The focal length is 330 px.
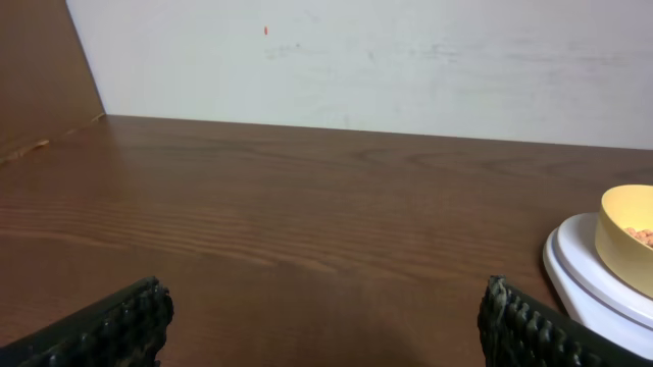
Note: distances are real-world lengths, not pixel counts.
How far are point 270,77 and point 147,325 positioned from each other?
1.820 ft

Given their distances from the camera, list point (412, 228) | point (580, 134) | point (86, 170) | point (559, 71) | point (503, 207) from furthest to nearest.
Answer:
point (580, 134), point (559, 71), point (86, 170), point (503, 207), point (412, 228)

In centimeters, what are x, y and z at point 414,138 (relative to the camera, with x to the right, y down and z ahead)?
(15.3, -8.2, 58.8)

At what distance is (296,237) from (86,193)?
296mm

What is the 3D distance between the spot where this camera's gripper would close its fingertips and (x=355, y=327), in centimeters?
19.1

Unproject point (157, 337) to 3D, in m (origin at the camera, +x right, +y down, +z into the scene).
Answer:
(-0.048, 0.043, 0.092)

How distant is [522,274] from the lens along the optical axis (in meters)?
0.315

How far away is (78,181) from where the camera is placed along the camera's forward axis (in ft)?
1.489

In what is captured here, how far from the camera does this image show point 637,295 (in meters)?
0.254

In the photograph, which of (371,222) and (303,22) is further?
(303,22)

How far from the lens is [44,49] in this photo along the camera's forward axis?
0.545m

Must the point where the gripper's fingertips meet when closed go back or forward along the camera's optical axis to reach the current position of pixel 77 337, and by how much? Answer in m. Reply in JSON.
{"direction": "back", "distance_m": 0.031}

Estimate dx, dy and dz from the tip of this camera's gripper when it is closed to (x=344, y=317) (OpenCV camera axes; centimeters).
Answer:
(1.4, 7.6, 17.8)

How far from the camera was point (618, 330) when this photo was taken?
0.786 ft

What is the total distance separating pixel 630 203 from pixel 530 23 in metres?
0.323

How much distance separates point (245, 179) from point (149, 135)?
25.6 centimetres

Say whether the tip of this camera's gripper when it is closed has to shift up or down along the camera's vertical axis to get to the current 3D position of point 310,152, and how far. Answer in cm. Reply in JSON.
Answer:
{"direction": "up", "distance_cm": 8.5}

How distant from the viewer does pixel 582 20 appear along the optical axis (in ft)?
1.583

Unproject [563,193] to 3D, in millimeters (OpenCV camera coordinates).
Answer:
(315, 12, 440)

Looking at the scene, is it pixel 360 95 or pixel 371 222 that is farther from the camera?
pixel 360 95

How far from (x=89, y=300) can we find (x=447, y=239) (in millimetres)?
348

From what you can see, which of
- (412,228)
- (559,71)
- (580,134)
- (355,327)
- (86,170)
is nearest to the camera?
(355,327)

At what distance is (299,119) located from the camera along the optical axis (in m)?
0.623

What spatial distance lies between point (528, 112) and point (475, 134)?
0.088m

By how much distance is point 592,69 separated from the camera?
51.2 centimetres

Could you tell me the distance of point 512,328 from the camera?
0.082 meters
